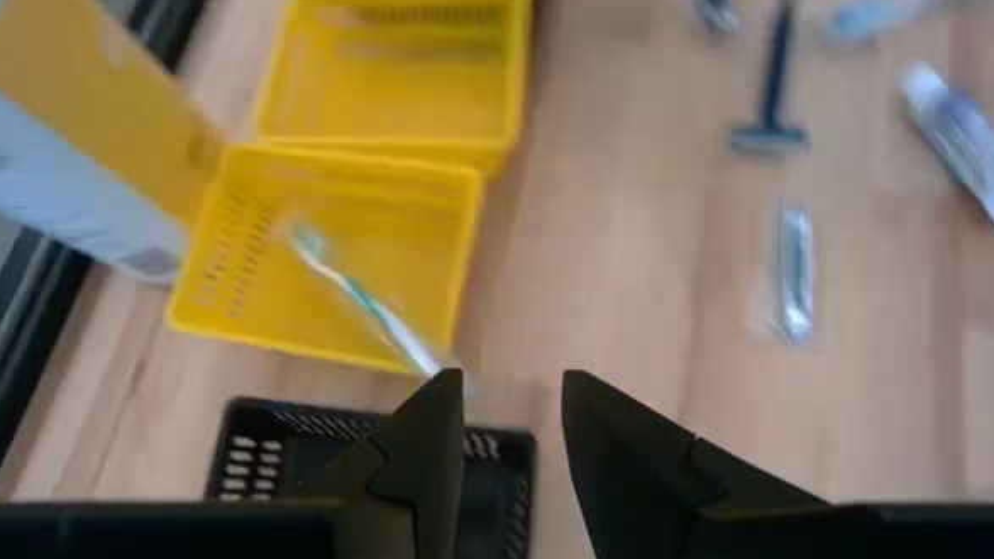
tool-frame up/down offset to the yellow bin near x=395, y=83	Up: 3 in.
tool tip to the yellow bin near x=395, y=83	13 in.
